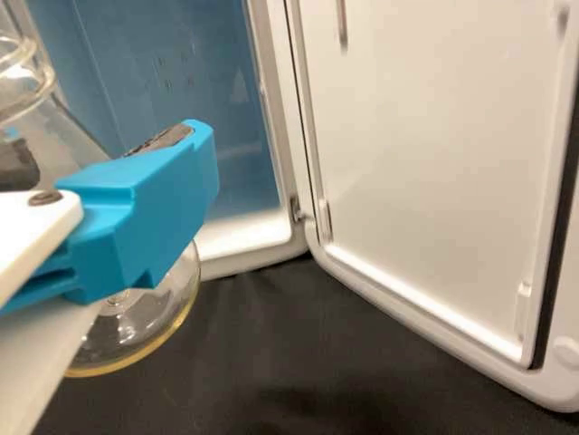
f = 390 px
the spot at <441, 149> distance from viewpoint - 23.8 cm.
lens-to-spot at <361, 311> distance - 35.9 cm.
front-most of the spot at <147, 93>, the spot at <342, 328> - The spot at <342, 328>.
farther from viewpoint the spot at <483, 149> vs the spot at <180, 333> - The spot at <180, 333>.
